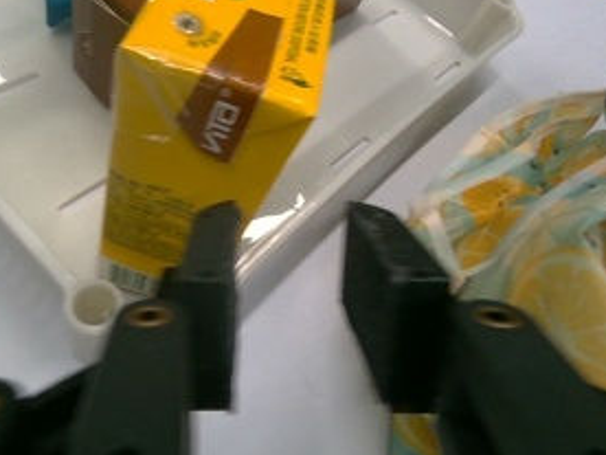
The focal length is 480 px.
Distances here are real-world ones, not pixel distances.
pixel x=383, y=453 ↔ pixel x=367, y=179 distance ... 13 centimeters
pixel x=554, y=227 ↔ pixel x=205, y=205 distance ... 11 centimeters
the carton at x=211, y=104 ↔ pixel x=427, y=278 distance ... 5 centimeters
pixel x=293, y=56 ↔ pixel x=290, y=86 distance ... 1 centimeter
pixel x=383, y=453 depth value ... 18 centimeters
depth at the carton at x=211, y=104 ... 9 centimeters
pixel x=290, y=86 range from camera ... 10 centimeters
